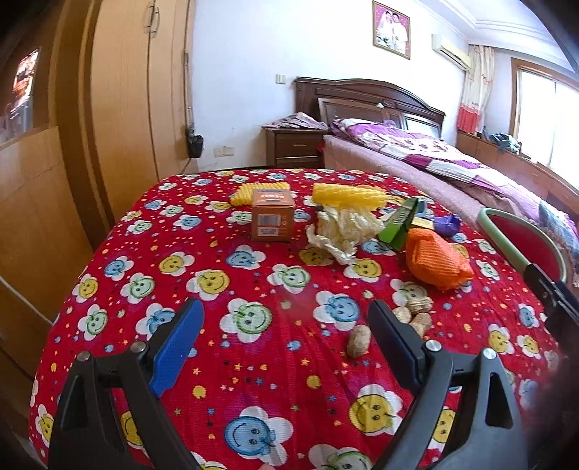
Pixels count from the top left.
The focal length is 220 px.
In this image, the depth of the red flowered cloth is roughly 11 cm.
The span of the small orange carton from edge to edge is 4 cm.
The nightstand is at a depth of 163 cm.
